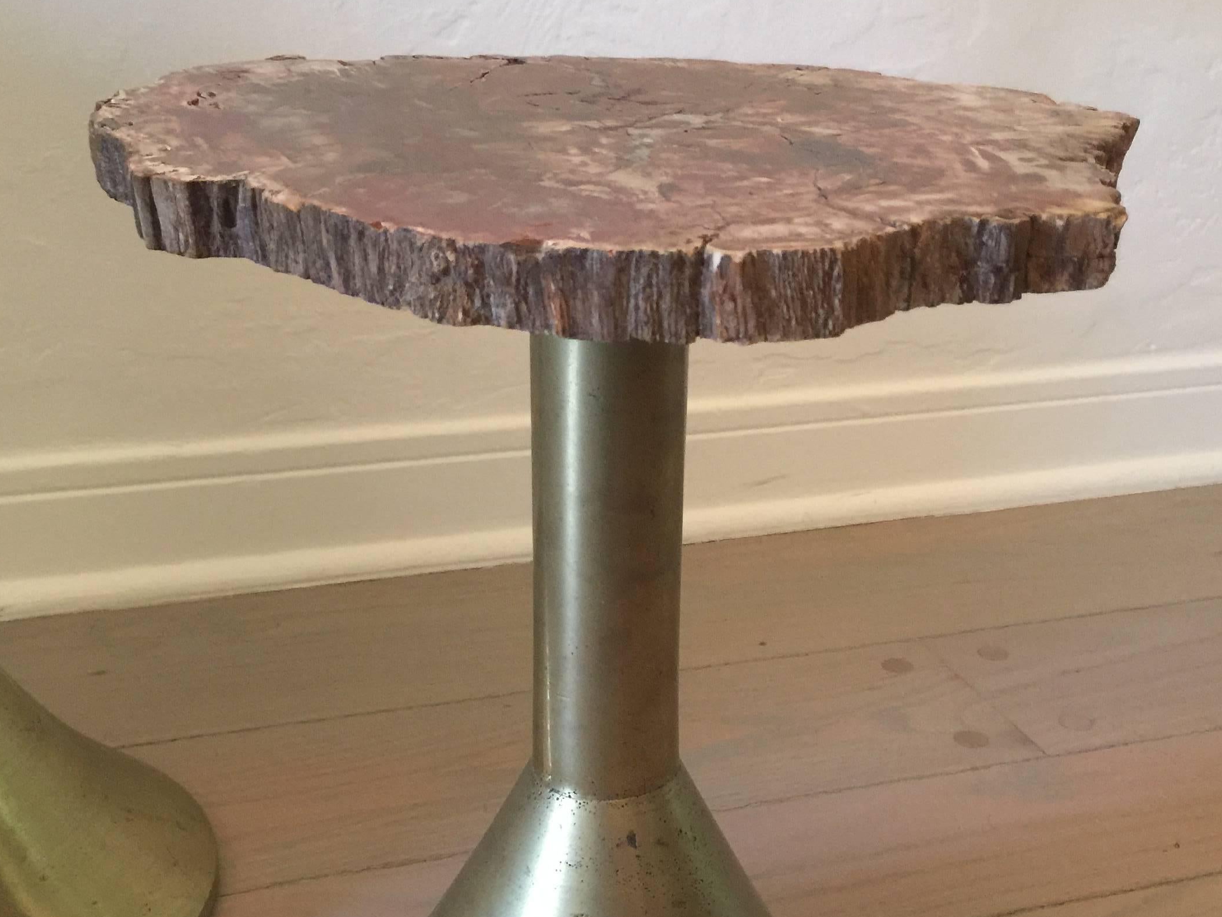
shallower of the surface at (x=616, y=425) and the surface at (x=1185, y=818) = the surface at (x=616, y=425)
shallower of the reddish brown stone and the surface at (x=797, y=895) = the reddish brown stone
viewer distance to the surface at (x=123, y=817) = 117 centimetres
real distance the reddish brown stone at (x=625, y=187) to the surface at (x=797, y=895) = 53 centimetres
